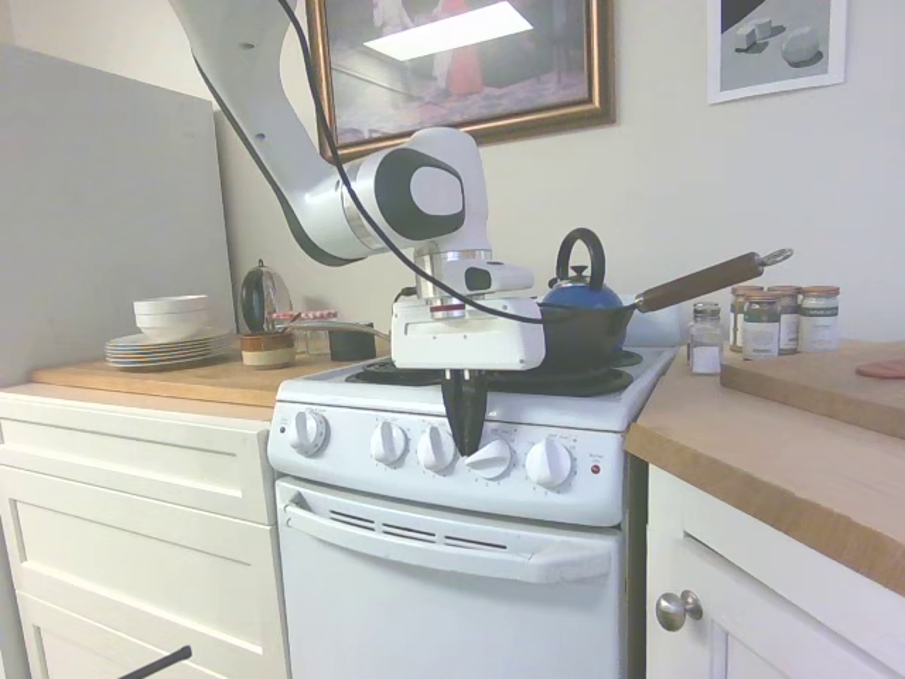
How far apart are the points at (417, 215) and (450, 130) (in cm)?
12.8
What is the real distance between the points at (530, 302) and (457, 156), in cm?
16.6
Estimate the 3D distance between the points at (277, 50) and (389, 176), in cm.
14.7
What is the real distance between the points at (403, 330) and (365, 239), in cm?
15.4
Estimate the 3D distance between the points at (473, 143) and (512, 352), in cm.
22.9
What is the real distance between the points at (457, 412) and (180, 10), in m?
0.440
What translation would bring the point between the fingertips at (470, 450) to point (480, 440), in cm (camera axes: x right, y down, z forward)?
1.1, -1.2, -0.4
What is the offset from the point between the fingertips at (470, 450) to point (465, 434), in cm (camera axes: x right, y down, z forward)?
-0.5, -2.0, -1.3
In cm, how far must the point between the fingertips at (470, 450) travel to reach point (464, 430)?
2.8
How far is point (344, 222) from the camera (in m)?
0.528
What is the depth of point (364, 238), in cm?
53.0
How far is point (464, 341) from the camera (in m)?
0.594
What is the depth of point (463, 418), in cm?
61.6
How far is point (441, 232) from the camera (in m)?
0.537
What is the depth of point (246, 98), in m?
0.496
